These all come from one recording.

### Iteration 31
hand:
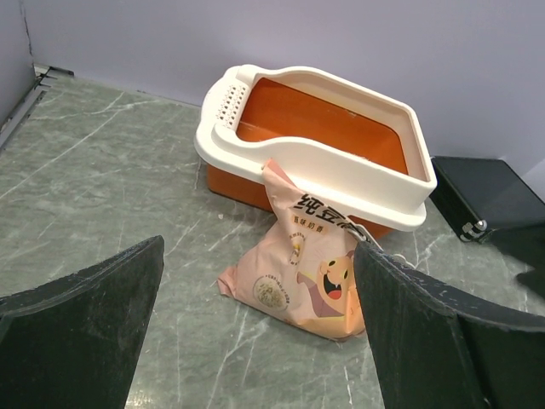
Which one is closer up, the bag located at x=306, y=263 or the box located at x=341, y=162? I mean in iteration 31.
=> bag

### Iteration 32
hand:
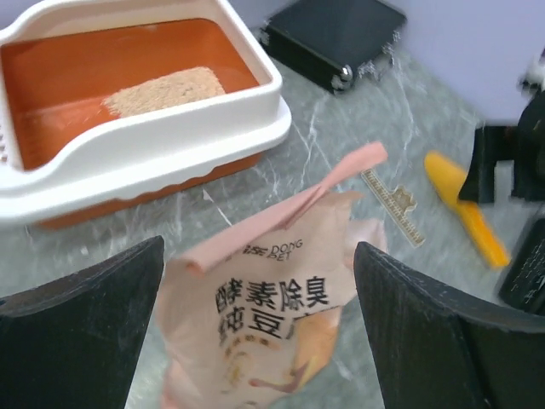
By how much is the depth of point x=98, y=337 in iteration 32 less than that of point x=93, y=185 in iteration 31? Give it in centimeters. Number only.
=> 40.0
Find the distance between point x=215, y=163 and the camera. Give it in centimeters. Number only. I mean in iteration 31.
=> 46.2

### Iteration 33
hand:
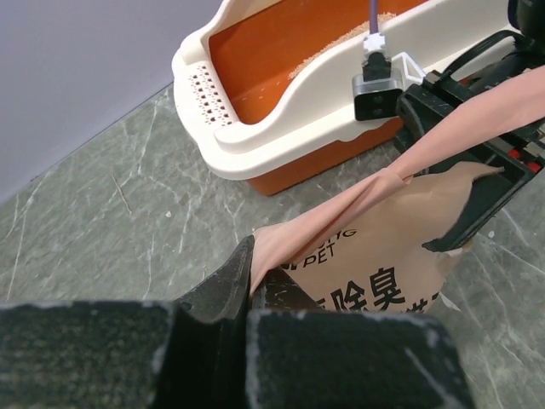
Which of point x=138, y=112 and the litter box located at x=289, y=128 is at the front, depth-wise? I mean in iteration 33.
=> litter box located at x=289, y=128
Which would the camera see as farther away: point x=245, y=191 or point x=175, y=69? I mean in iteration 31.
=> point x=175, y=69
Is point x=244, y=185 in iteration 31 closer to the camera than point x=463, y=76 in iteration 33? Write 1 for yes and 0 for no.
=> 0
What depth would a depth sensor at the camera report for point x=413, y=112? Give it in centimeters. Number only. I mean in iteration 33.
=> 23.6
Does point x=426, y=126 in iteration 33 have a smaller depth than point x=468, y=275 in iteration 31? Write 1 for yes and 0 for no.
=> 1
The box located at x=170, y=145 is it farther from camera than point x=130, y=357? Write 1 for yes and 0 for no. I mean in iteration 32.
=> 1
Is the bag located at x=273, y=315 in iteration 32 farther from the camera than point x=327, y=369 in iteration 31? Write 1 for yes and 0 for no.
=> 0
